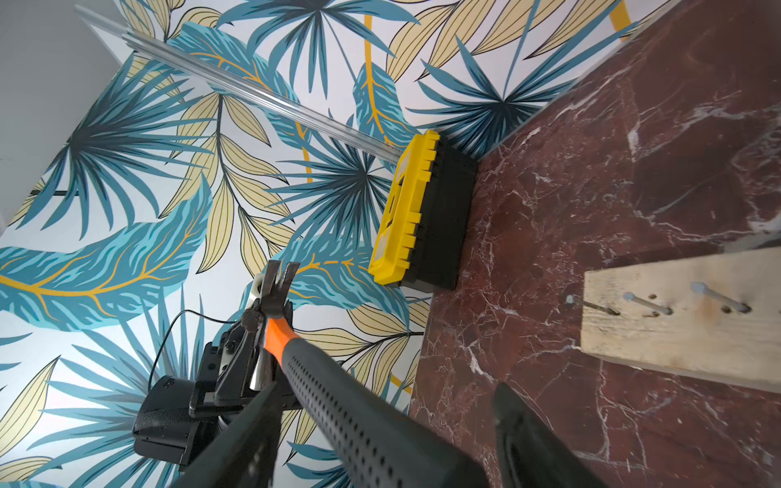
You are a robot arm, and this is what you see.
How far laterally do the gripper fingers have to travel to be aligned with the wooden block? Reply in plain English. It's 22.6 cm to the right.
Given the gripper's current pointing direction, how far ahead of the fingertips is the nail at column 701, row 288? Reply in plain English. The nail at column 701, row 288 is 8.5 cm ahead.
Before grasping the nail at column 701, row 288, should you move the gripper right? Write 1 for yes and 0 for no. 1
